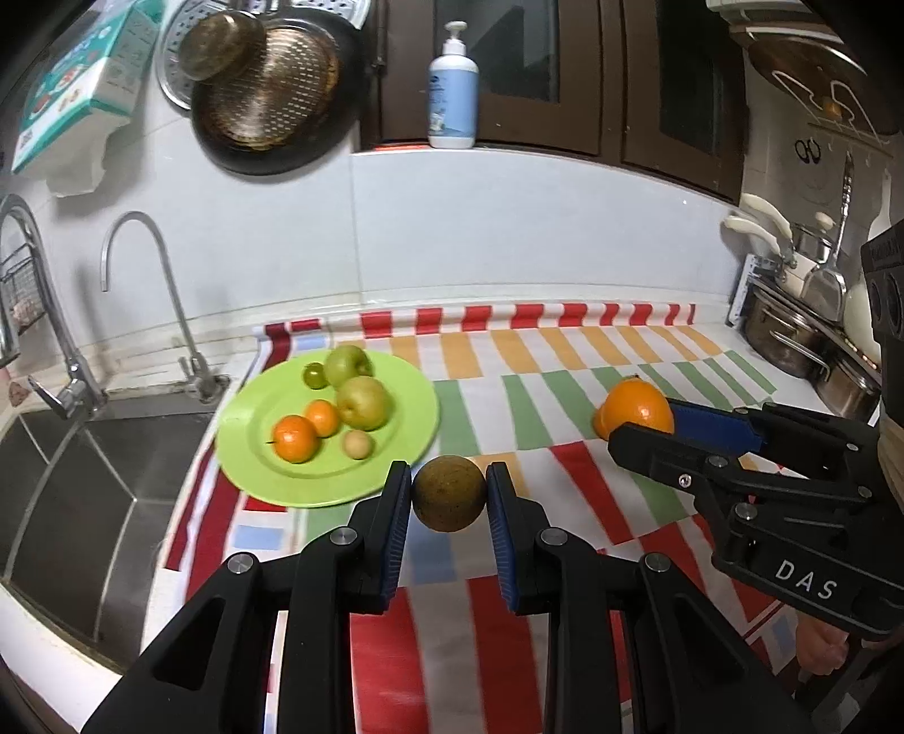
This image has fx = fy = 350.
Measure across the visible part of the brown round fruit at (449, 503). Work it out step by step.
Actual size ≈ 2.7 cm
Endpoints: (449, 455), (449, 531)
Size in pixels = 531 - 455 = 76 px
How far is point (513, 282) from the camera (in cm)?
47.4
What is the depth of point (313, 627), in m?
0.049
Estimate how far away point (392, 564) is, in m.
0.079
